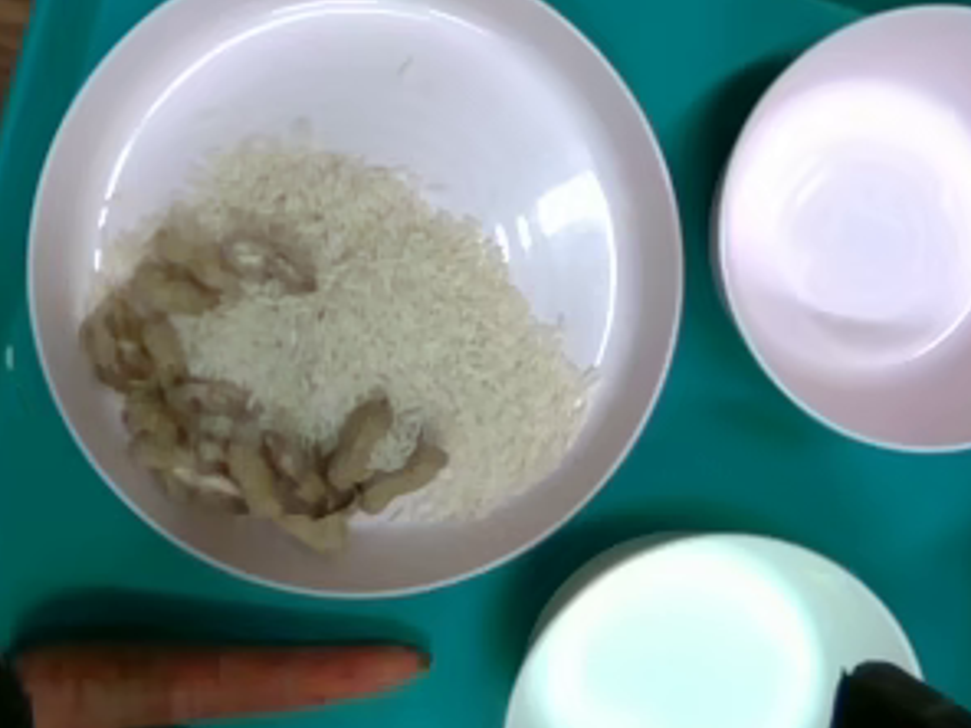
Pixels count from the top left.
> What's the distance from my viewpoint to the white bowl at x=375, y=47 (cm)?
31.3 cm
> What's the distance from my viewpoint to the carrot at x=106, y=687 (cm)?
30.1 cm
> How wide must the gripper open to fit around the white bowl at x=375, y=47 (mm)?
186 mm
